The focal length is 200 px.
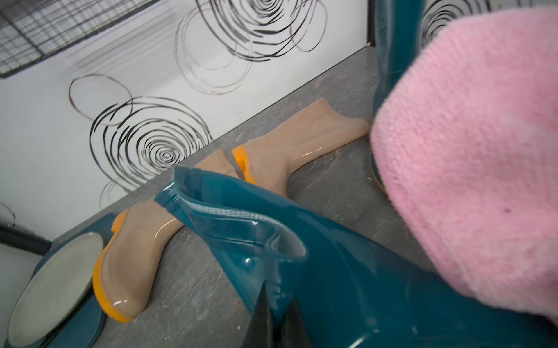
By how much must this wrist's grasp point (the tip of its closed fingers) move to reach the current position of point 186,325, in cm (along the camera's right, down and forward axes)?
(-14.1, 16.9, 20.8)

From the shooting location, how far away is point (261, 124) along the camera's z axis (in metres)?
0.565

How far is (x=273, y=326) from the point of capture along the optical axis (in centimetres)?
7.0

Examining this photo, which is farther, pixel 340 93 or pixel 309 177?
pixel 340 93

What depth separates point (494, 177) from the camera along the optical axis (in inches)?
2.53

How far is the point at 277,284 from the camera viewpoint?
0.229 feet

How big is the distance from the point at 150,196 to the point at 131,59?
0.320 metres

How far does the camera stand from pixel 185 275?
0.356 m

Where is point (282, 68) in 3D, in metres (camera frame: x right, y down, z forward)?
(0.018, -0.311, 0.605)

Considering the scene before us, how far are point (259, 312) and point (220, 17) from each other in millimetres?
592

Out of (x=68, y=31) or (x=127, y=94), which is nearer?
(x=68, y=31)

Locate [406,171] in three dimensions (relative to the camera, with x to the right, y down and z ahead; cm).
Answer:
(5.1, -0.2, 7.7)

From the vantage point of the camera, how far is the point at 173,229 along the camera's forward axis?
0.397 metres

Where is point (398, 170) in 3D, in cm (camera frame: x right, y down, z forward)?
(4.9, -0.2, 7.9)

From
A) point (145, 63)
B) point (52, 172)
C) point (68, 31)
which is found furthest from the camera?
point (52, 172)

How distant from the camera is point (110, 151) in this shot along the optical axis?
54.4 centimetres

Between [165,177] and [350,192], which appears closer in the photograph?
[350,192]

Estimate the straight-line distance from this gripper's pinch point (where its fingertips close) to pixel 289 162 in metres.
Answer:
0.296

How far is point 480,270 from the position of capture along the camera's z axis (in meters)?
0.063

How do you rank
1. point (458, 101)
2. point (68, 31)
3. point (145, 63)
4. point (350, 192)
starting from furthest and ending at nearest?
point (145, 63), point (68, 31), point (350, 192), point (458, 101)

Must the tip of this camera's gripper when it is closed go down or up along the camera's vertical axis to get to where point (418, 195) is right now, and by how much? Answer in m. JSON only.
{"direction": "up", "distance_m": 0.043}

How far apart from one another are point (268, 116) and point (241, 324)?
0.472 meters

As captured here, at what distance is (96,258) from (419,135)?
59.9 cm

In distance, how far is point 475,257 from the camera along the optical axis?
0.064 meters

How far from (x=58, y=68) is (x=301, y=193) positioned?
0.572 meters

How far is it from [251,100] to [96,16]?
0.368 metres

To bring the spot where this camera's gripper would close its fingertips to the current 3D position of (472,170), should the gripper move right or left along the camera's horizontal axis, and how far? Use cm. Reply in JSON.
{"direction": "right", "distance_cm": 6.8}
